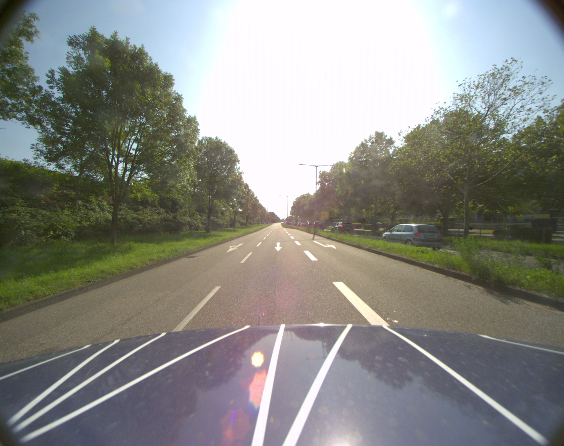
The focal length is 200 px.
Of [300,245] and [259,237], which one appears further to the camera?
[259,237]

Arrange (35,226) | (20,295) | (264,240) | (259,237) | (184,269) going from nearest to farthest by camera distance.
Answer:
(20,295)
(184,269)
(35,226)
(264,240)
(259,237)

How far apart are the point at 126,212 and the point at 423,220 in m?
73.0

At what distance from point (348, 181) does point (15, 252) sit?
29.6 meters

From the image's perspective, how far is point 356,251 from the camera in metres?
10.8

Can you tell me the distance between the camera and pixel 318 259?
8889 millimetres

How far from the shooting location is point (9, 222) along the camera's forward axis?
8.53m

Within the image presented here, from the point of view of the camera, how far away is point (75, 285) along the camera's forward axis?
192 inches

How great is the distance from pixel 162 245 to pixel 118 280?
25.5 feet

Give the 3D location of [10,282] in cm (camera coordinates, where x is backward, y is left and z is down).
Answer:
(-493, 678, 142)

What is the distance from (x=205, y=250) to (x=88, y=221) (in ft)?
29.5

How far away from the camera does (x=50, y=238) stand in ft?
33.5

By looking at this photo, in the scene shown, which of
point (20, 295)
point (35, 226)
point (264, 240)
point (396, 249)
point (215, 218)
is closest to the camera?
point (20, 295)

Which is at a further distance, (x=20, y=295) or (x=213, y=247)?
(x=213, y=247)

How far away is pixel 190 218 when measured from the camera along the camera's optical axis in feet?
95.0

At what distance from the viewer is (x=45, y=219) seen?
1238cm

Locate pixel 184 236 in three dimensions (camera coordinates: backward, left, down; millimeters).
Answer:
(-18465, 9166, 1021)

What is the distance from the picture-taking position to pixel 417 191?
25091mm

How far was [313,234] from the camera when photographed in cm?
2522

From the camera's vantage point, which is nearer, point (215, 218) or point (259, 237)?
point (259, 237)

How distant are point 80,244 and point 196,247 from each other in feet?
19.8

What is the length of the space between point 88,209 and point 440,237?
23850 millimetres

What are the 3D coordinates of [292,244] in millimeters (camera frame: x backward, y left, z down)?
(-15551, -719, 1478)
